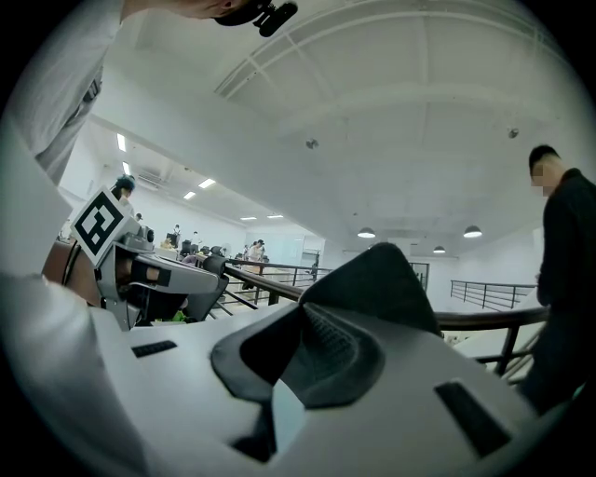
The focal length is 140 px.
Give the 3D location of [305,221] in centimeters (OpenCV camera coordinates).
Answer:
(12.0, -37.6, 391.8)

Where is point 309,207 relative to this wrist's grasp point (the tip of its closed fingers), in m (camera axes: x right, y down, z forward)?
(0.223, -0.794, 3.637)

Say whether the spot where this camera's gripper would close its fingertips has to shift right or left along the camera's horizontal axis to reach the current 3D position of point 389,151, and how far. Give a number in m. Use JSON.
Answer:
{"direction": "right", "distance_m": 1.695}

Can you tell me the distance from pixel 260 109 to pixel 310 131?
0.957 m

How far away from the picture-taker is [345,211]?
448.0 centimetres

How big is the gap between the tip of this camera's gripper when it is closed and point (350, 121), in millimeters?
2736

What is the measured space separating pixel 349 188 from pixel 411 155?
5.447 ft

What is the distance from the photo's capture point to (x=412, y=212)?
12.068ft

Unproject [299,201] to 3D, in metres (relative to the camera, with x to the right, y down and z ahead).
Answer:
(-0.056, -0.820, 3.428)

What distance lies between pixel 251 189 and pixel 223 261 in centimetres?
175.7

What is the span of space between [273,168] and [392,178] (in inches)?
105.23

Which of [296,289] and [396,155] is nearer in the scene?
[296,289]

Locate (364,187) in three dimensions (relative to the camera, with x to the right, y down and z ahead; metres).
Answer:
(1.602, -1.195, 3.303)

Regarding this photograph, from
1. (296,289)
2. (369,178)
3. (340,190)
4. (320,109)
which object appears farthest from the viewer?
(340,190)

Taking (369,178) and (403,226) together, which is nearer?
(369,178)

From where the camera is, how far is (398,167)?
2.468 meters

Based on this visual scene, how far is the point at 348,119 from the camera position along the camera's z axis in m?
1.853

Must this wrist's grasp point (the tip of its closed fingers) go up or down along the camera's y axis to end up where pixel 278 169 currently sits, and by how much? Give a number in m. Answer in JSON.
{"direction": "up", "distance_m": 1.377}

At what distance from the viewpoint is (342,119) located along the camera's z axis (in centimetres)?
187.4

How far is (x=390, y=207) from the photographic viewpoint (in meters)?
3.767

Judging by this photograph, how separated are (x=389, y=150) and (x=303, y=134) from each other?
1674mm

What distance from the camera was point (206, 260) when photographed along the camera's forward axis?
3.814 ft

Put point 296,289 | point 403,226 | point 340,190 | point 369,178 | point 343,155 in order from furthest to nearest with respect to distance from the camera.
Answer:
point 403,226 → point 340,190 → point 369,178 → point 343,155 → point 296,289

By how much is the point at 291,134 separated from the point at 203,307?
2881mm

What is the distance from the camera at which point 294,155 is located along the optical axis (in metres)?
2.729

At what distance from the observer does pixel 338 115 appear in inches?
71.04

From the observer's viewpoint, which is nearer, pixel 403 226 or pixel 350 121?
pixel 350 121
